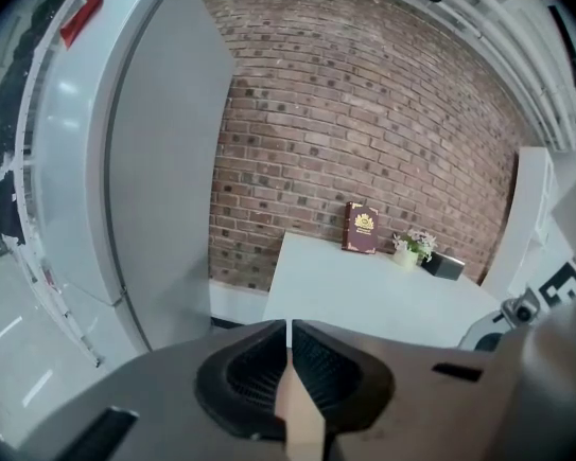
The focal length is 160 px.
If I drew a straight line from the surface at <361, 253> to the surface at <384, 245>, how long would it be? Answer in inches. About 8.7 in
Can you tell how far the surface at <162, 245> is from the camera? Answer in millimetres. About 414 mm
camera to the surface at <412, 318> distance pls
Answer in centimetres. About 32.6 cm
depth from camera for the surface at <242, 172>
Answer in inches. About 28.3 in
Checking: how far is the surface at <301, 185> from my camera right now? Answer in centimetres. About 73.1 cm
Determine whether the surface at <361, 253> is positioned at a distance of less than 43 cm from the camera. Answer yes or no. No
